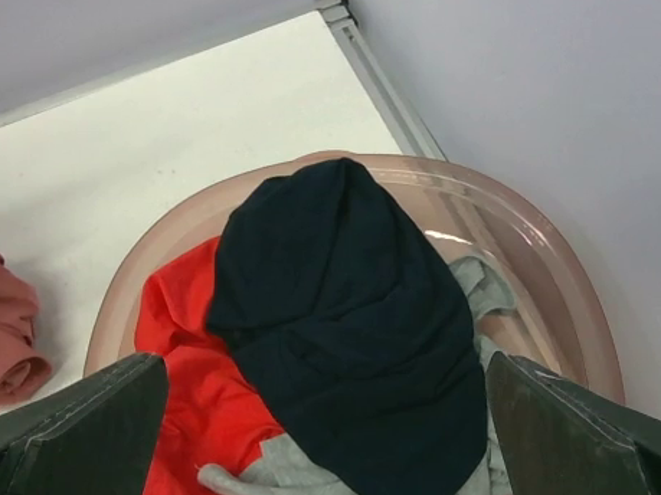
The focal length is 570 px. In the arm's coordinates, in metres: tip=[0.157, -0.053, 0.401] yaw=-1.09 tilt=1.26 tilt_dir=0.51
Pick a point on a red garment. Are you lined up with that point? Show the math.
Red garment: at (216, 420)
Where the gripper would land if it went straight down: (354, 460)
Error right in the picture ≈ -0.121 m
Error up in the picture ≈ 0.036 m
Picture right, in the arm's axes = (cos(yaw), sin(yaw)) = (cos(-1.09), sin(-1.09)) = (0.462, -0.887)
Picture up, in the arm's axes = (-sin(yaw), cos(yaw)) = (0.887, 0.462)
Move = error right × picture right + error up × picture up = -0.121 × (0.462, -0.887) + 0.036 × (0.887, 0.462) = (-0.024, 0.124) m
New position = tip + move = (0.157, -0.053) + (-0.024, 0.124) = (0.133, 0.071) m
Length of the move = √((-0.024)² + 0.124²) = 0.126 m
Lined up (within 0.02 m)? 0.126 ≥ 0.02, so no
